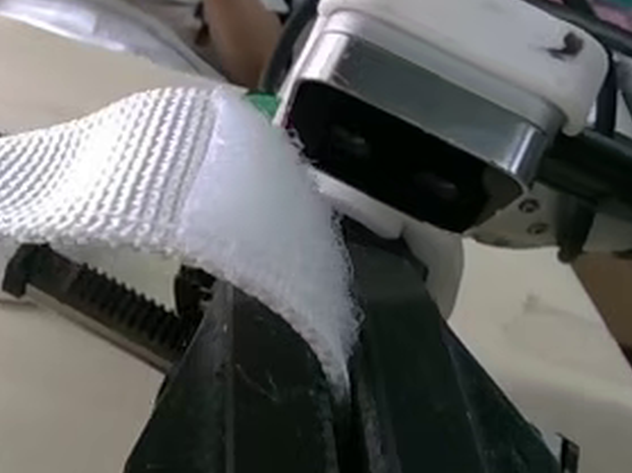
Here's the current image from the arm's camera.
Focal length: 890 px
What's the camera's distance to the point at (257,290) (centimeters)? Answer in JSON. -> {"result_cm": 6.9}
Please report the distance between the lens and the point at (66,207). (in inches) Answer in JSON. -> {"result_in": 2.6}
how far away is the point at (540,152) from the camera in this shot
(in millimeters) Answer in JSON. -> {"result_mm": 142}
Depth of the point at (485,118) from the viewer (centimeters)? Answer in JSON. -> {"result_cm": 14.0}
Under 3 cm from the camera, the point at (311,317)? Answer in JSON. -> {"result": false}
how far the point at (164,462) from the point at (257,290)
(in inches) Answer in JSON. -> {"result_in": 0.6}
